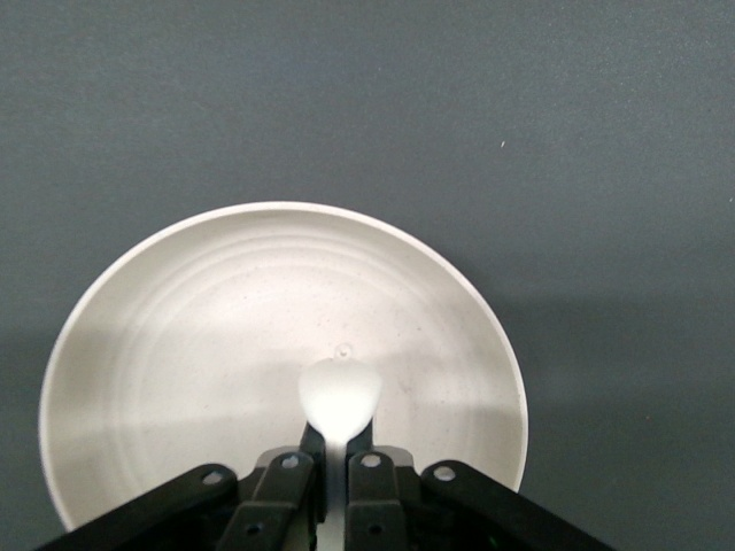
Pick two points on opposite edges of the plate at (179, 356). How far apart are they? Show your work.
Real size ≈ 18.3 cm
Edge pixels: (45, 376), (504, 336)
Size in pixels = √((504 - 45)² + (376 - 336)²) = 461 px
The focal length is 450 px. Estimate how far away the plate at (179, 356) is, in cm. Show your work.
Distance = focal length × real size / size in pixels = 450 × 18.3 / 461 = 17.9 cm
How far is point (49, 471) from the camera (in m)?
0.179
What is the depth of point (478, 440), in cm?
19.4
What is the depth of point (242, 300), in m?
0.194
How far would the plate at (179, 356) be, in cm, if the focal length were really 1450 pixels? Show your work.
Distance = focal length × real size / size in pixels = 1450 × 18.3 / 461 = 57.6 cm
